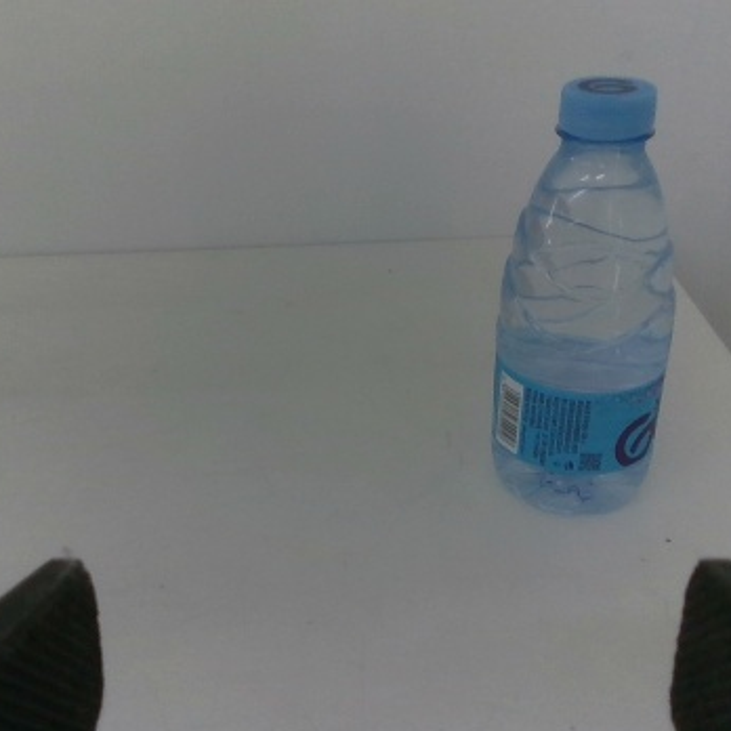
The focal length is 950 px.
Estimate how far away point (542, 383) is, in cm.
36.0
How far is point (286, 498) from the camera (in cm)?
41.0
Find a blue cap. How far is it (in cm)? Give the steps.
Pixel: (606, 112)
Endpoints: (559, 108), (654, 108)
Size in pixels = 654 - 559 = 95 px
Physical size ≈ 3.0 cm
Depth = focal length · physical size / size in pixels = 950 · 3.0 / 95 = 30.0 cm
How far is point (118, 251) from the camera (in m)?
0.638
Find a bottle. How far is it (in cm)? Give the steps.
Pixel: (587, 276)
Endpoints: (565, 512), (611, 78)
Size in pixels = √((611 - 565)² + (512 - 78)²) = 436 px
Physical size ≈ 17.0 cm
Depth = focal length · physical size / size in pixels = 950 · 17.0 / 436 = 37.0 cm
